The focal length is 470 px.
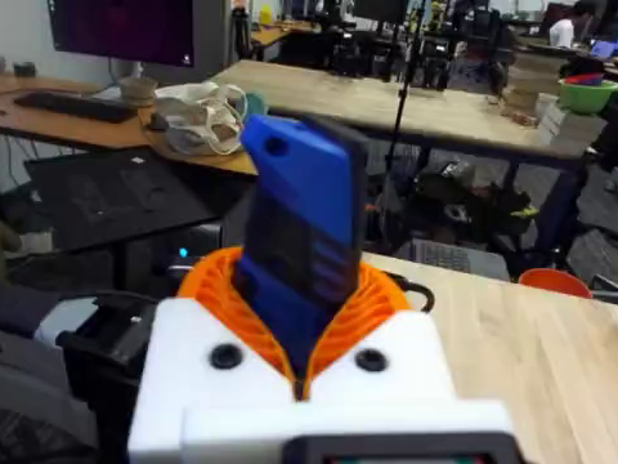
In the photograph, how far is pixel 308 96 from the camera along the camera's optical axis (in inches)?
86.78

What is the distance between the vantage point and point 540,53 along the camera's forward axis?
2129 millimetres

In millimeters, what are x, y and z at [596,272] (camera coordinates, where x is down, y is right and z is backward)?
(193, 1369, -2313)

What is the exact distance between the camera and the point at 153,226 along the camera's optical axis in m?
0.81

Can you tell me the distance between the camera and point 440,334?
0.74 metres

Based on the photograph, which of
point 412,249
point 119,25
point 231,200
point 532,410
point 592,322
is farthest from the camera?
point 119,25

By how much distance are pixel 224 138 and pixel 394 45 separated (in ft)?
8.73

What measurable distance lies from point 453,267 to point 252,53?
8.204 ft

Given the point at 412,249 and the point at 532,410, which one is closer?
the point at 532,410

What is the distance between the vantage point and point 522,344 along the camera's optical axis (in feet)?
2.47

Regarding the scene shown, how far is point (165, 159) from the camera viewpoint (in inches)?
52.82

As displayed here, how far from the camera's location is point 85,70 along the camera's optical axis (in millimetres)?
2456

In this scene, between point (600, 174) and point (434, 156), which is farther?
point (600, 174)

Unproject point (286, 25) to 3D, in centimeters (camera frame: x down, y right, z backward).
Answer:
(-173.9, -19.2, -393.0)

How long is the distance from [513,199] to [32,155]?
2386 mm

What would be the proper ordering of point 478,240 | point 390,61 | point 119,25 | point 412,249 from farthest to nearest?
point 390,61
point 478,240
point 119,25
point 412,249

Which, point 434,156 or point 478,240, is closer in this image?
point 478,240

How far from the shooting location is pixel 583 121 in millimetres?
1800

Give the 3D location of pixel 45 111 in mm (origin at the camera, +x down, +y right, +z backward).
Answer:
(-412, -900, -1564)

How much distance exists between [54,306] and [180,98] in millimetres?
1057

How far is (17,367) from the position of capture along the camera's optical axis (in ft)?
1.21

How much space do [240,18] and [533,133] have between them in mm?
1733

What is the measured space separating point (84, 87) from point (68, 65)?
686 millimetres
